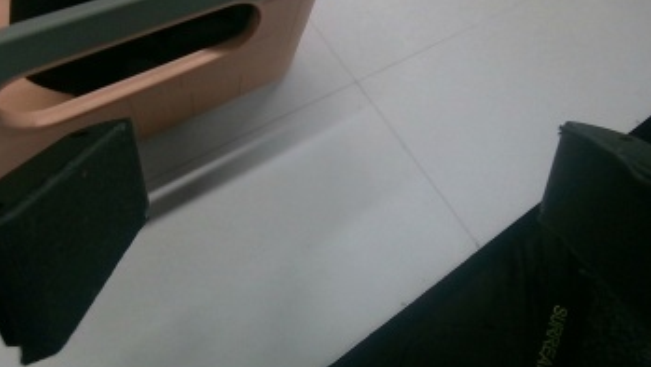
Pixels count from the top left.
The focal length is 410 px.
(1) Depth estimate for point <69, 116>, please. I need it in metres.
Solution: approx. 0.129 m
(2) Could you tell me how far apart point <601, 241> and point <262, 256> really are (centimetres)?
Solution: approx. 13.0 cm
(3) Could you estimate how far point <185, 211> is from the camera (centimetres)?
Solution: approx. 17.7 cm
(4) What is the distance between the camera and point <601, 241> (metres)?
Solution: approx. 0.075 m
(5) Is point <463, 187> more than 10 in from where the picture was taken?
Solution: no
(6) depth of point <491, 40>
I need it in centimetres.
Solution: approx. 25.6 cm
